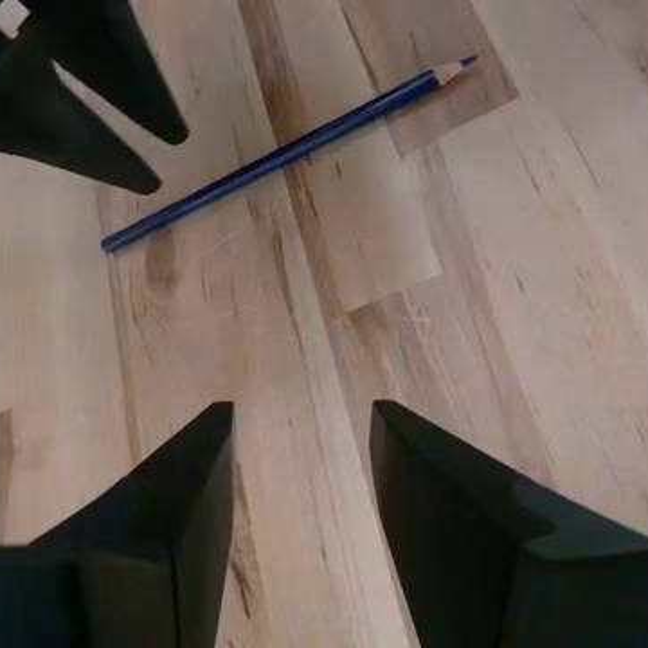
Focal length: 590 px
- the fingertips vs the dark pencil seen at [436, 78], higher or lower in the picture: lower
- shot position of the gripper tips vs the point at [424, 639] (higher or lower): higher
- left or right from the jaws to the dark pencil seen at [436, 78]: right
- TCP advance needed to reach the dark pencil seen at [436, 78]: 133 mm
